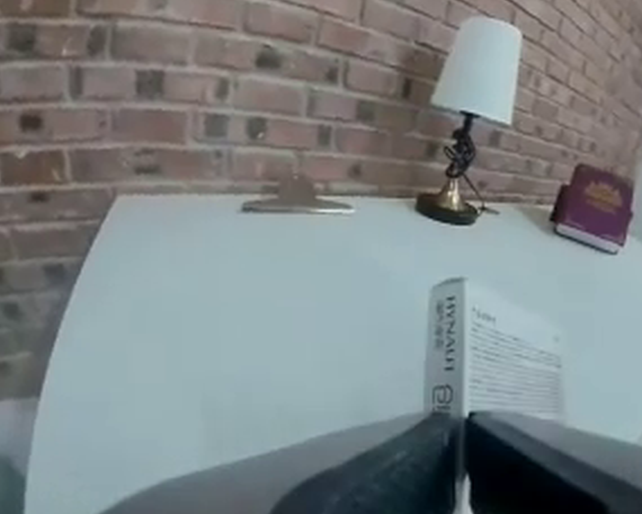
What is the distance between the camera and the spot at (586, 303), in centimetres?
Approx. 38.0 centimetres.
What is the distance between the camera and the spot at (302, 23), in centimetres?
Approx. 50.8 centimetres.
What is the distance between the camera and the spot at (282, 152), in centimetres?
Approx. 60.7 centimetres.
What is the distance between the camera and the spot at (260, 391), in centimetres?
Approx. 25.5 centimetres.
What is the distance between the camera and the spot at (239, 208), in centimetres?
Approx. 55.9 centimetres.
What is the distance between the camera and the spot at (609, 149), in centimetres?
Approx. 94.7 centimetres.
